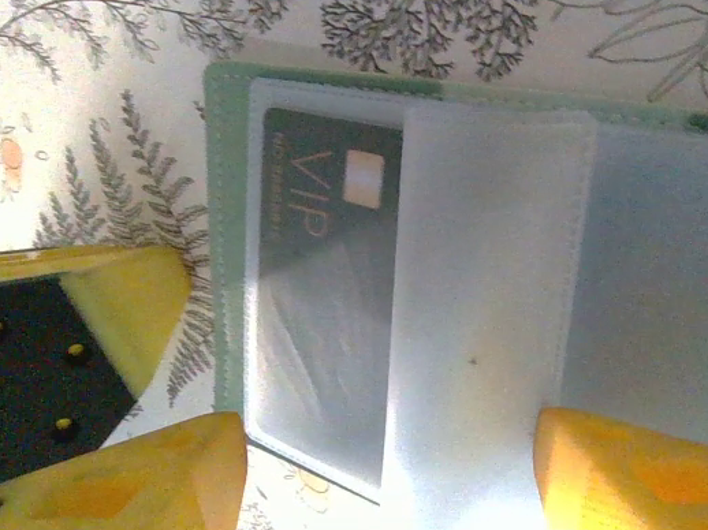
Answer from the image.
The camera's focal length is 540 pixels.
[request] With the gripper not moving, is it right or left that the card holder located at (223,247) must go in the image to align with it?
[reply] right
[request] Which way — left or right — should the gripper slide to avoid the dark grey card?
[reply] right
